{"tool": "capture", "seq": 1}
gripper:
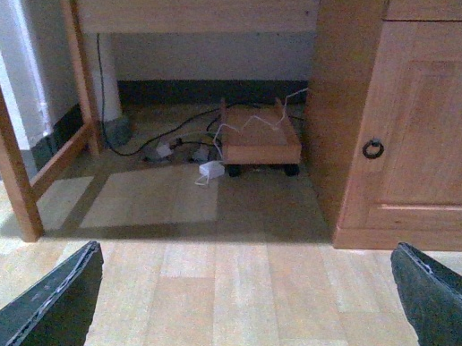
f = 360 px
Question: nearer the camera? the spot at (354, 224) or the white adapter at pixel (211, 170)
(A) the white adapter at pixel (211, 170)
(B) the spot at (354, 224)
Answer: B

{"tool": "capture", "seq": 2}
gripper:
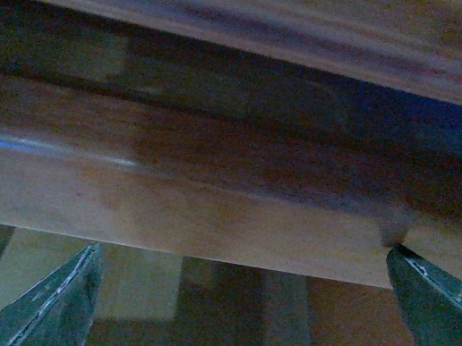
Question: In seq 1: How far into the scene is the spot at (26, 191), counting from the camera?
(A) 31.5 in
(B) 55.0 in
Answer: A

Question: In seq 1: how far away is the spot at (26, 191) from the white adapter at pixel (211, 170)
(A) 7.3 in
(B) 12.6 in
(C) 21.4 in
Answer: C

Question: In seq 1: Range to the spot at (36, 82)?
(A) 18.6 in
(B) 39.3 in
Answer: B

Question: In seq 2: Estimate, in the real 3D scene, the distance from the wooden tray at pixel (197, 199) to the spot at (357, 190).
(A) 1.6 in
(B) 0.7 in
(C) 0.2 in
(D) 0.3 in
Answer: A

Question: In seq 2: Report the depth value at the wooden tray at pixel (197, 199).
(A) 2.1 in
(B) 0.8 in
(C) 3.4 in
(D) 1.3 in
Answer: C

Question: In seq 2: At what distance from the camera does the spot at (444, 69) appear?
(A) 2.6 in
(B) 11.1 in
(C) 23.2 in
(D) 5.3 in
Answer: A

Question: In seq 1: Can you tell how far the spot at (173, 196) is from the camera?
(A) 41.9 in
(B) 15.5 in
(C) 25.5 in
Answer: A

